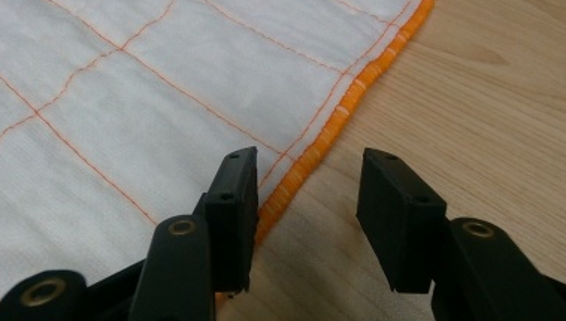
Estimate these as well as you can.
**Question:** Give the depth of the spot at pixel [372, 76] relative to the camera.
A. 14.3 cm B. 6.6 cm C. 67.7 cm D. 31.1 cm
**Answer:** A

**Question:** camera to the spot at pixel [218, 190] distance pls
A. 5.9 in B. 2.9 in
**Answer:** B

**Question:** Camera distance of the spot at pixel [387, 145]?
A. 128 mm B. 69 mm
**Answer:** A

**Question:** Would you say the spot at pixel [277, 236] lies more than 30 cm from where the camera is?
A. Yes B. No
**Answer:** B

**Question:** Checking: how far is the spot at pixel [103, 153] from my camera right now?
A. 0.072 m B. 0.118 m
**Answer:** B

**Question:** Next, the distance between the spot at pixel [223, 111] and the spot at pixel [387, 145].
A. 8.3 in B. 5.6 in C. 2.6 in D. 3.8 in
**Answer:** C

